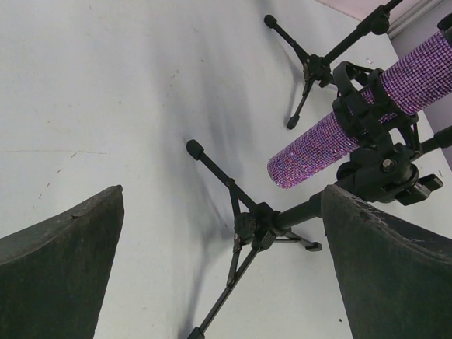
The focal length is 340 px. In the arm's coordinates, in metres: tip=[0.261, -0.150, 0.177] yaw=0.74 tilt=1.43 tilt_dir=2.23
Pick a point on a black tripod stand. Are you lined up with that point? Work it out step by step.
Black tripod stand: pixel (375, 24)
Spot straight below the gripper: (117, 268)
Error right in the picture ≈ 0.237 m
Error up in the picture ≈ 0.300 m
Picture right, in the arm's axes = (cos(yaw), sin(yaw)) = (cos(0.74), sin(0.74)) = (0.738, 0.674)
Picture up, in the arm's axes = (-sin(yaw), cos(yaw)) = (-0.674, 0.738)
Move = error right × picture right + error up × picture up = 0.237 × (0.738, 0.674) + 0.300 × (-0.674, 0.738) = (-0.027, 0.381) m
New position = tip + move = (0.261, -0.150) + (-0.027, 0.381) = (0.234, 0.231) m
Length of the move = √((-0.027)² + 0.381²) = 0.382 m
Lined up (within 0.02 m)? 0.382 ≥ 0.02, so no
